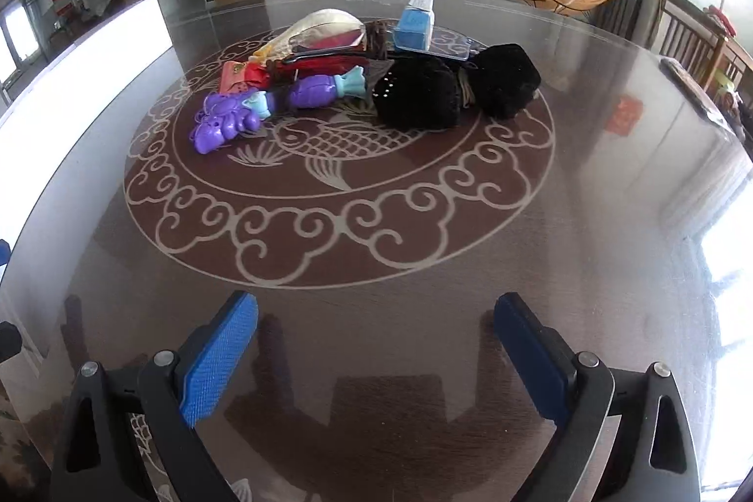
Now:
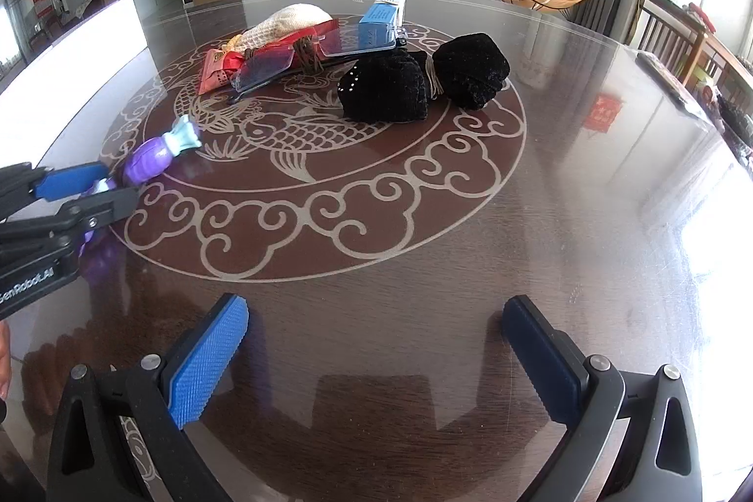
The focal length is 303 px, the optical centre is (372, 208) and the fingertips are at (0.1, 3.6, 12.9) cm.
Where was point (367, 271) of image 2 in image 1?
[403, 280]
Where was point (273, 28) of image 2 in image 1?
[308, 35]
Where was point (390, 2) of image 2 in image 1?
[421, 8]
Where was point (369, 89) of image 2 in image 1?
[404, 97]
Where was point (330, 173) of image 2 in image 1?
[366, 181]
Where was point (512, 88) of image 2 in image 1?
[541, 98]
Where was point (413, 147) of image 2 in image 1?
[447, 157]
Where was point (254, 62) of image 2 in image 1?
[288, 67]
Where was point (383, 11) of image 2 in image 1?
[416, 19]
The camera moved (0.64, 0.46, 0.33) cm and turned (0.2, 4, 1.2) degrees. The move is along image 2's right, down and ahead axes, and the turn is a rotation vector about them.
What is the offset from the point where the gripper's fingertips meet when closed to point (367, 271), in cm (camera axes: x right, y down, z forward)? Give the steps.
In image 1: (403, 280)
Lens distortion: small
With the camera's turn undone = (403, 280) rotated by (-0.2, -4, -1.2) degrees = (383, 280)
Parallax in x = 383 - 367 = 16 px
Pixels from centre = 383 - 372 = 11 px
Depth = (focal length * move right - pixels from centre * move ahead) / parallax = (303 * 0.64 - 11 * 0.33) / 16 = (193.92 - 3.63) / 16 = 190.29 / 16 = 11.9 cm
Right of the camera = (x - centre x) * depth / focal length = (367 - 372) * 11.9 / 303 = -0.2 cm
Down from the camera = (y - centre y) * depth / focal length = (271 - 208) * 11.9 / 303 = 2.5 cm
Offset = (right, down, depth) - fingertips = (-0.2, 2.5, 11.9) - (0.1, 3.6, 12.9) = (-0.3, -1.1, -1.0) cm
If I closed now, would that point be between the fingertips? maybe
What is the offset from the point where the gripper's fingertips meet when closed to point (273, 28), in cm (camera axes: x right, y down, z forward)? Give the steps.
In image 1: (308, 35)
Lens distortion: too large to triangulate
Depth: about 20.0 cm
Right of the camera: about -7.9 cm
Down from the camera: about -14.3 cm
Offset = (right, down, depth) - fingertips = (-7.9, -14.3, 20.0) - (0.1, 3.6, 12.9) = (-8.0, -17.9, 7.1) cm
If I closed now, would that point be between the fingertips? no
